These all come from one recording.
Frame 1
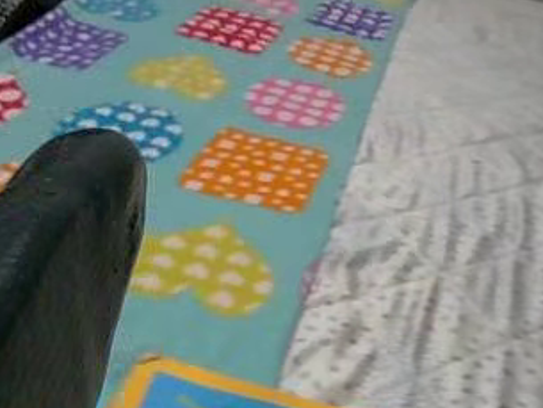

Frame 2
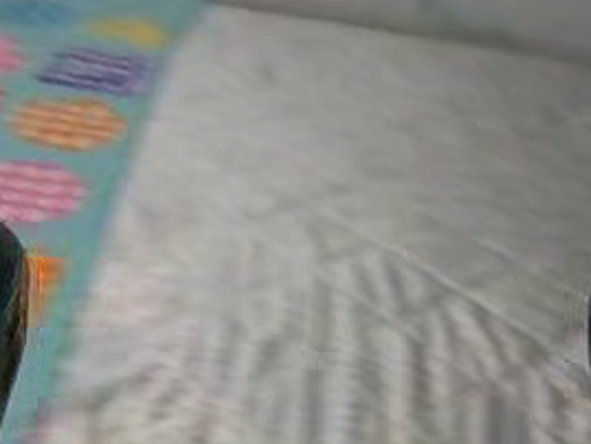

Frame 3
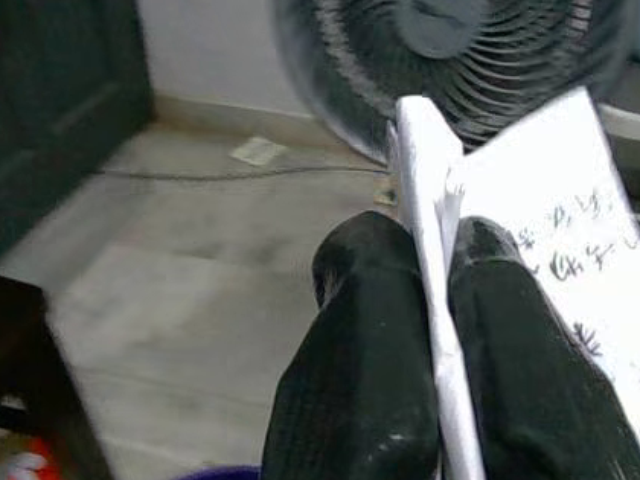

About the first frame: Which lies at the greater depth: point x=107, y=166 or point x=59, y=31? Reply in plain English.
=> The farther one is point x=59, y=31.
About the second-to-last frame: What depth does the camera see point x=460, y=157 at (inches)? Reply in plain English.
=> About 42.2in from the camera.
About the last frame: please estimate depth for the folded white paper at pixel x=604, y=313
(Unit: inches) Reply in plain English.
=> Maybe 4.3in.
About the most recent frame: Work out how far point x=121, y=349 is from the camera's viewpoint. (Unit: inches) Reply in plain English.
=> 41.1in, roughly.
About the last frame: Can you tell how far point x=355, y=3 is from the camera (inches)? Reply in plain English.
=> The camera is 17.4in from point x=355, y=3.
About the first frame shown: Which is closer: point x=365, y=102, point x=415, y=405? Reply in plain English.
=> Point x=415, y=405 is nearer the lens.
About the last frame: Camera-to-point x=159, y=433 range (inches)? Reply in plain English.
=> The depth is 36.5in.
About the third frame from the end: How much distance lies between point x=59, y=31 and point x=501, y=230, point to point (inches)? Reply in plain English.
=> Around 24.5in.
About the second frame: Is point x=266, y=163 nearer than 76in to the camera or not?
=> yes
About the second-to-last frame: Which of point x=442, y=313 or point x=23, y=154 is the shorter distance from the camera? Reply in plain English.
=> I'd say point x=442, y=313.
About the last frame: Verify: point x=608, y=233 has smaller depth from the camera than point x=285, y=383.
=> no
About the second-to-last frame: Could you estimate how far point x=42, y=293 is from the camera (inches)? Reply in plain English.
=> 27.8in or so.
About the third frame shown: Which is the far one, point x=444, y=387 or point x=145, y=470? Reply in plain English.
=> Farther: point x=145, y=470
